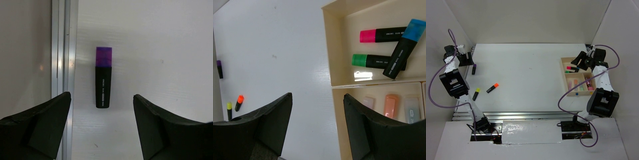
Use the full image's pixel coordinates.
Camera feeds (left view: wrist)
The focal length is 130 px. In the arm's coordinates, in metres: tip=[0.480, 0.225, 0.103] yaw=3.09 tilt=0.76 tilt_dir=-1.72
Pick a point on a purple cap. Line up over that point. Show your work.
Purple cap: at (103, 57)
Going straight down, the gripper lands at: (99, 86)
Error right in the picture ≈ 0.008 m
Error up in the picture ≈ 0.046 m
Picture right, in the arm's axes = (cos(yaw), sin(yaw)) = (cos(3.09), sin(3.09)) = (-0.999, 0.052)
Picture up, in the arm's axes = (-sin(yaw), cos(yaw)) = (-0.052, -0.999)
Move = error right × picture right + error up × picture up = 0.008 × (-0.999, 0.052) + 0.046 × (-0.052, -0.999) = (-0.010, -0.046) m
Target = tip + move = (0.480, 0.225) + (-0.010, -0.046) = (0.470, 0.179) m
Length of the move = √((-0.010)² + (-0.046)²) = 0.047 m
Lined up before moving (within 0.02 m)? 0.047 ≥ 0.02, so no
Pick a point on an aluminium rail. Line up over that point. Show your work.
Aluminium rail: at (63, 50)
Going straight down, the gripper lands at: (99, 86)
Error right in the picture ≈ -0.060 m
Error up in the picture ≈ 0.059 m
Picture right, in the arm's axes = (cos(yaw), sin(yaw)) = (cos(3.09), sin(3.09)) = (-0.999, 0.052)
Picture up, in the arm's axes = (-sin(yaw), cos(yaw)) = (-0.052, -0.999)
Move = error right × picture right + error up × picture up = -0.060 × (-0.999, 0.052) + 0.059 × (-0.052, -0.999) = (0.057, -0.062) m
Target = tip + move = (0.480, 0.225) + (0.057, -0.062) = (0.537, 0.163) m
Length of the move = √(0.057² + (-0.062)²) = 0.084 m
Lined up before moving (within 0.02 m)? 0.084 ≥ 0.02, so no
